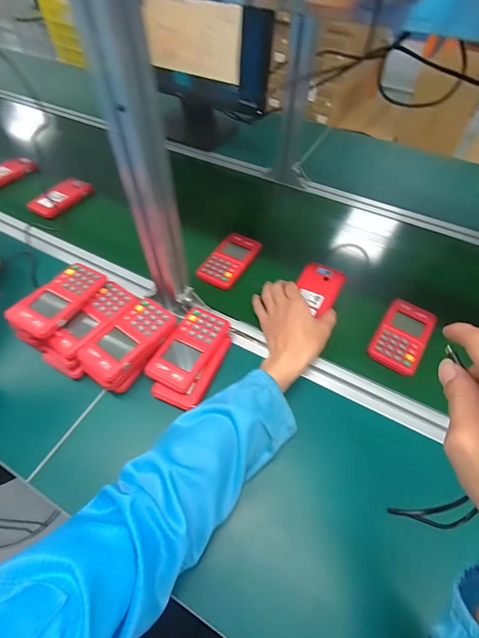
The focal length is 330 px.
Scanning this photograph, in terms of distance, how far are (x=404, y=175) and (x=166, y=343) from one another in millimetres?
727

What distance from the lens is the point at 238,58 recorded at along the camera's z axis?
0.703 m

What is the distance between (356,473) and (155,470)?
251mm

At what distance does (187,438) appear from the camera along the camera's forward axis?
355 millimetres

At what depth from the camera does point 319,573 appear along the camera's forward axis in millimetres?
379

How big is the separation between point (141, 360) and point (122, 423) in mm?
101

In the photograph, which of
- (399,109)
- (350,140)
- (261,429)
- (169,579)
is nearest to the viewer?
(169,579)

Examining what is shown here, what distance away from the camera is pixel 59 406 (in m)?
0.572

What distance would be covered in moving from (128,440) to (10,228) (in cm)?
44.0

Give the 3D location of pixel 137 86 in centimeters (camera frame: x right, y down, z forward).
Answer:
(-8.9, -20.3, 28.3)

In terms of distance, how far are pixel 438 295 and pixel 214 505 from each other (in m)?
0.913

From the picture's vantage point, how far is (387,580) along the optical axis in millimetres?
355

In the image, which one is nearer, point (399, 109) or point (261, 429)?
point (261, 429)

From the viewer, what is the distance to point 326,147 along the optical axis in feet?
2.764

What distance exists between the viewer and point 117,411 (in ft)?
1.526

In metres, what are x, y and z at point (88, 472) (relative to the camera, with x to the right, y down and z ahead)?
(-0.203, 0.206, 0.437)

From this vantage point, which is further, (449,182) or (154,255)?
(449,182)

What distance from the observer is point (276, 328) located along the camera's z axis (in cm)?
47.2

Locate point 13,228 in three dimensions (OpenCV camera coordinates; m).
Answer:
(-0.414, -0.166, 0.595)

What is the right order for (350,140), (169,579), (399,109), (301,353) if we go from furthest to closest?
(399,109) > (350,140) > (301,353) > (169,579)

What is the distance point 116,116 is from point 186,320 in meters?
0.270

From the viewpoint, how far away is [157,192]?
37.2 centimetres
